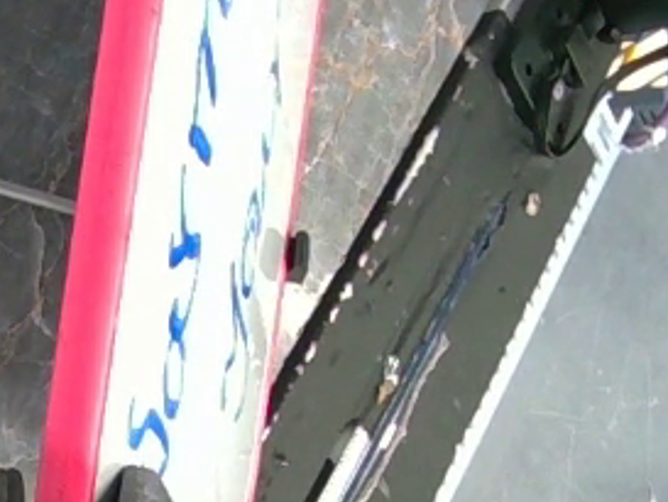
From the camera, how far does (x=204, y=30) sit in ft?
0.511

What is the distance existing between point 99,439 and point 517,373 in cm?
46.8

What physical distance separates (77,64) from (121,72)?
0.805 ft

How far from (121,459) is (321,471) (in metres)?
0.337

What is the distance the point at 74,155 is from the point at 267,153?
0.118 m

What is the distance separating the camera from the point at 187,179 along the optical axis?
153 mm

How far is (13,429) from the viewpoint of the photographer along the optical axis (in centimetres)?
33.4

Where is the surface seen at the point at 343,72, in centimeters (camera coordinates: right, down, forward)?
(0.1, -7.3, 46.2)

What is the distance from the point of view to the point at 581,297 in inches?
24.20

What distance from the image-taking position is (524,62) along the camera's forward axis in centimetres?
54.9

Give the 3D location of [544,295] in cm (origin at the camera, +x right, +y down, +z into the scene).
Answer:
(10.3, 2.4, 58.3)

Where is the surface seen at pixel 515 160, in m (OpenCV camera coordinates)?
(0.084, -0.043, 0.559)

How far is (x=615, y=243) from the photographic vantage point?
641 mm

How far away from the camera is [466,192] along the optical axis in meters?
0.529

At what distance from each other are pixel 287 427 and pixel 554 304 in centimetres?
20.8

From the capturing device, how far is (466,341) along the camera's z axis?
0.529 meters

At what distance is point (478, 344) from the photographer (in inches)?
21.14

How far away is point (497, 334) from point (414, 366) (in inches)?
2.71
